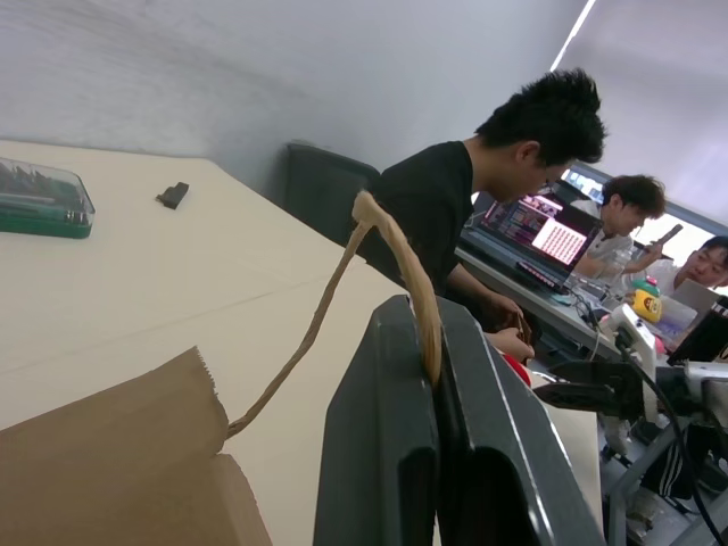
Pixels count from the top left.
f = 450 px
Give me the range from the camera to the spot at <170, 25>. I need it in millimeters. 671
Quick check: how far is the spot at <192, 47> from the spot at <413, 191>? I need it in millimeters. 456
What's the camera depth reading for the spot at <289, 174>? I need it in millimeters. 1004
